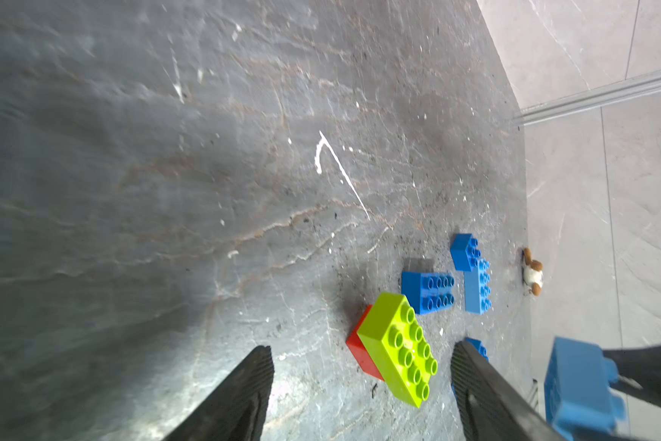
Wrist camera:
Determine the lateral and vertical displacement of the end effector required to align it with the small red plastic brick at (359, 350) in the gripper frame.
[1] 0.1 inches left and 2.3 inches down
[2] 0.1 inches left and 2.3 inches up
1

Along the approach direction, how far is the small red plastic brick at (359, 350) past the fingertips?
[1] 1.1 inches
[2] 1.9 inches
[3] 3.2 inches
2

